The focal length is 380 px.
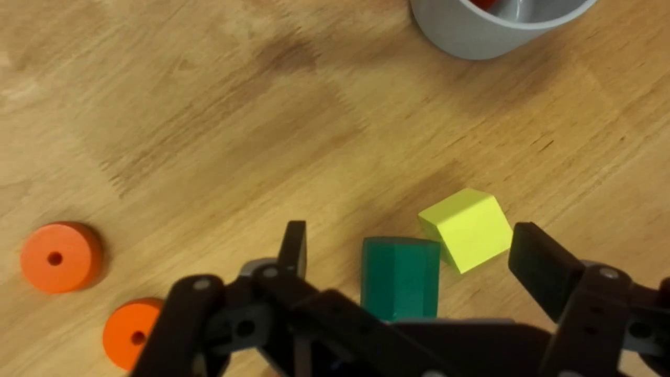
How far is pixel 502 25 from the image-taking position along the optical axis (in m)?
0.166

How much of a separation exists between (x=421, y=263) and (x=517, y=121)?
0.358 feet

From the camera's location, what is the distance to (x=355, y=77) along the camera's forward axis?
22.0 centimetres

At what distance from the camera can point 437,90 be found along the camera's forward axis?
22.4 centimetres

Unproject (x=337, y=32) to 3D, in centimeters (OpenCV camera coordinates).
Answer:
(0.1, -9.0, 22.0)

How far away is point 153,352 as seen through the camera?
8.4 centimetres

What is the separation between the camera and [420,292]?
18.4 centimetres

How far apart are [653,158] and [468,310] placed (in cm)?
14.6

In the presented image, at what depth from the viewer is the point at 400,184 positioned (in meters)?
0.221

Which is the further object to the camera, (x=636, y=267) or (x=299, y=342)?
(x=636, y=267)

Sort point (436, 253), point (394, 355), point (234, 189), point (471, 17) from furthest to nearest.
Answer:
point (234, 189) > point (436, 253) > point (471, 17) > point (394, 355)

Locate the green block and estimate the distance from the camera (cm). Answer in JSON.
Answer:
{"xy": [400, 279], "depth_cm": 18.4}

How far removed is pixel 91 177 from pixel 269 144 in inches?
3.82

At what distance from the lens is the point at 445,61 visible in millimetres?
224

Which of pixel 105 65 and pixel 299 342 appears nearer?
pixel 299 342

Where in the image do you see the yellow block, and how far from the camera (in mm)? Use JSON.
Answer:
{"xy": [473, 230], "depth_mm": 192}

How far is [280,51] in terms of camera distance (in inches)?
8.56

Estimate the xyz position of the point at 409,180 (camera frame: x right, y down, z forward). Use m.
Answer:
(0.042, -0.006, 0.221)

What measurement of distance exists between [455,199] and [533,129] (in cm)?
6.7
